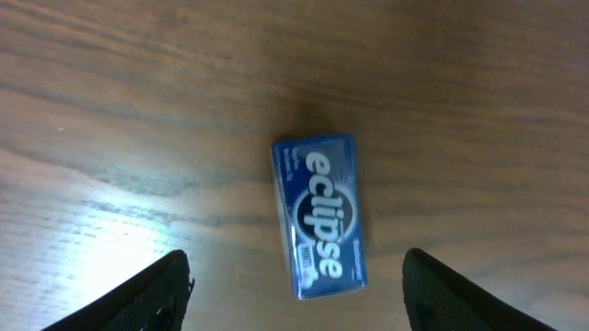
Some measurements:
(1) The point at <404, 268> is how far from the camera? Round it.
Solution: 0.09 metres
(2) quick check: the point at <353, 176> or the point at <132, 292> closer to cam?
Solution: The point at <132, 292>
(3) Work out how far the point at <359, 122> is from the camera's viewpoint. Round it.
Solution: 0.16 metres
